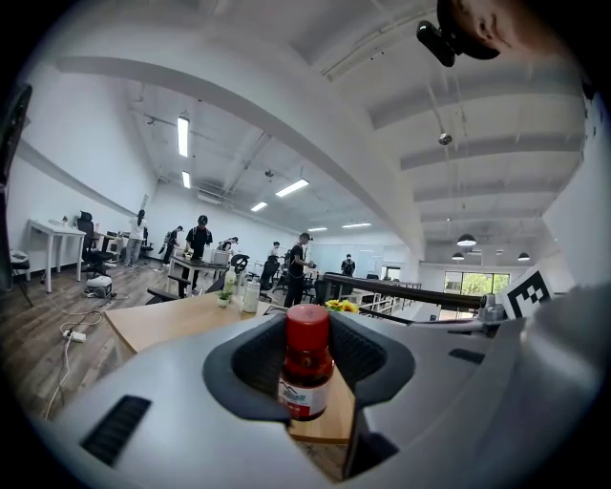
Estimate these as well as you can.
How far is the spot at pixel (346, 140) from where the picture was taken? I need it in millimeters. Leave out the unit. 1516
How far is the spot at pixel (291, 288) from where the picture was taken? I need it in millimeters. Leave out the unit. 2967
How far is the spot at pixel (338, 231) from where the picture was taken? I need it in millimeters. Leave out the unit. 5843
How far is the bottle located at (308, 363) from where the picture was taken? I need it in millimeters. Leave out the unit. 82
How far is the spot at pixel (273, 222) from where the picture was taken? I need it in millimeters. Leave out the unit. 5938
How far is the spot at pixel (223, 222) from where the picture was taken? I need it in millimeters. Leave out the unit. 5074
